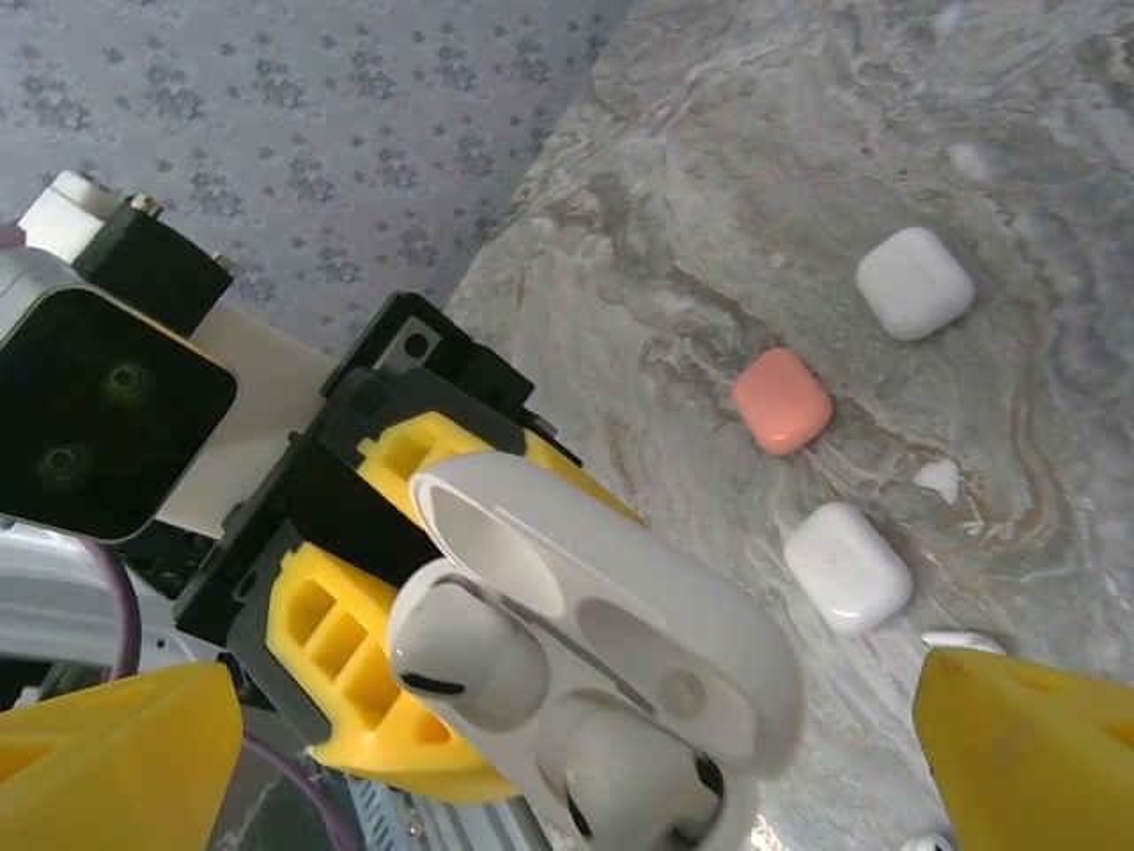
Question: Horizontal position check: is the white earbud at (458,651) right or left of the white charging case at (706,660) in the image?
Answer: Left

Question: Does the white earbud have a width below 2.7 centimeters? Answer yes or no.
Answer: Yes

